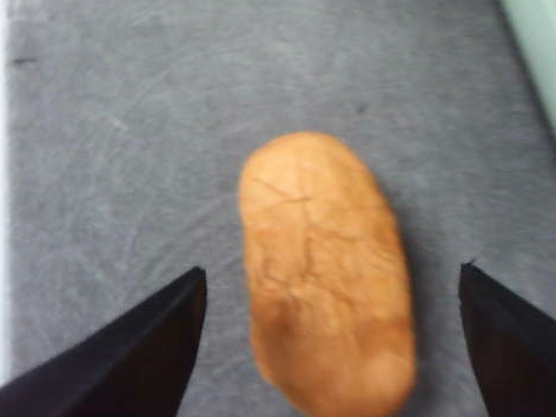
The left-right offset of the potato with respect to the end effector is 0.003 meters to the left.
For the fingertips to be even with the potato, the arm must advance 0.021 meters.
